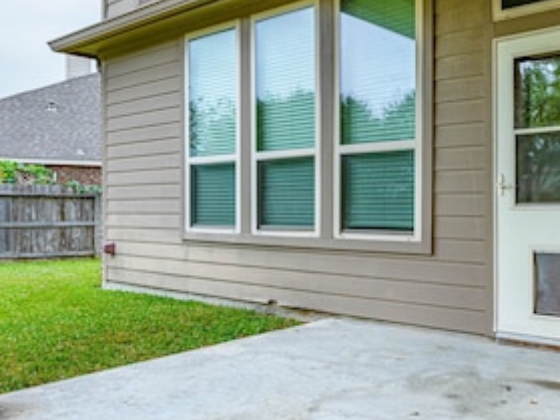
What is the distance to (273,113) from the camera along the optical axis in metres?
5.11

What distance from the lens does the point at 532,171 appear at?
11.2 feet

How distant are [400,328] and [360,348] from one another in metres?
0.64

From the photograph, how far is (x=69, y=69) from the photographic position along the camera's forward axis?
75.3ft

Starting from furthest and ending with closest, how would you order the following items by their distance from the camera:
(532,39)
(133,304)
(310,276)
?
1. (133,304)
2. (310,276)
3. (532,39)

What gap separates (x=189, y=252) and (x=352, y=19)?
2.70 metres

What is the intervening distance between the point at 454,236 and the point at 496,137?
0.69m

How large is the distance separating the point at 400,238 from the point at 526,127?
1172 millimetres

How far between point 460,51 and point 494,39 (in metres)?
0.27

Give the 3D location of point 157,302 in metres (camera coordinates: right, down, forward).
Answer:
(-1.06, 0.84, 5.79)

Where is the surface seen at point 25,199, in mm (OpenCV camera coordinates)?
(-3916, -124, 10712)

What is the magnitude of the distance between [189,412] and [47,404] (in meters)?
0.64

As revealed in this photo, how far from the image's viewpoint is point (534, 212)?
3.37 meters

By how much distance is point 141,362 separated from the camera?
3.48 m

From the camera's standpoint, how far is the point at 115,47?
6809 millimetres

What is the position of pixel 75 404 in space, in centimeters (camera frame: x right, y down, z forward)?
(-84, 83, 275)

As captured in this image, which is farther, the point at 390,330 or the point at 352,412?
the point at 390,330

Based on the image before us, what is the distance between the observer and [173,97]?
615 centimetres

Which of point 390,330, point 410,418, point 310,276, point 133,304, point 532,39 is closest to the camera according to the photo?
point 410,418

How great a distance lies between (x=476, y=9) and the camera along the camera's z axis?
147 inches

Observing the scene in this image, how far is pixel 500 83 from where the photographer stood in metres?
3.55

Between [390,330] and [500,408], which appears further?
[390,330]

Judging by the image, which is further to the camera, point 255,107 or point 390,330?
point 255,107
